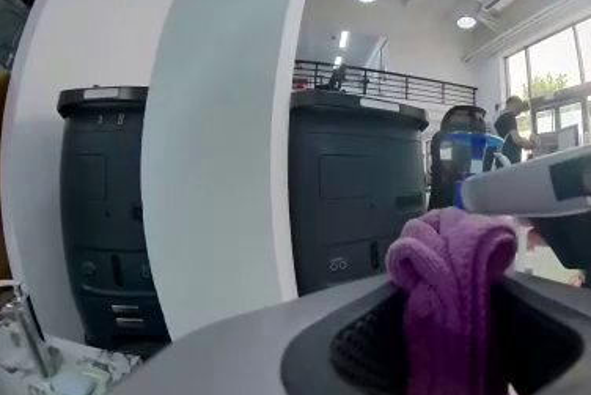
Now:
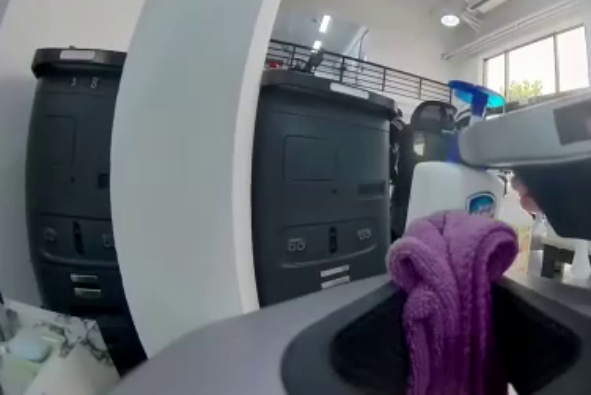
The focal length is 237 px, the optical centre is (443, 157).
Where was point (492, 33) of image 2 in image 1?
[510, 30]
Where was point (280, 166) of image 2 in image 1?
[317, 186]
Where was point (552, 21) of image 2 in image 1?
[570, 11]
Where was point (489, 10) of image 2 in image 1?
[504, 7]
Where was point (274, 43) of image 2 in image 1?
[298, 63]
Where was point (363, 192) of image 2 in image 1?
[401, 206]
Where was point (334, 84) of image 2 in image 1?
[363, 99]
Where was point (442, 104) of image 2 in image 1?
[470, 108]
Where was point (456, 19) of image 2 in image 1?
[472, 20]
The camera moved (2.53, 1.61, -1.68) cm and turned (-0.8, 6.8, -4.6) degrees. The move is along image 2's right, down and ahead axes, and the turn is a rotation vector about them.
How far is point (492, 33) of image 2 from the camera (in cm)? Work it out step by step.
Same point in image 1: (510, 30)
Lens distortion: too large to triangulate
Estimated depth ≈ 524.5 cm
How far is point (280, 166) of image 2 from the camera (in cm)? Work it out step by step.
Same point in image 1: (317, 186)
Lens distortion: too large to triangulate
Estimated depth ≈ 56.6 cm
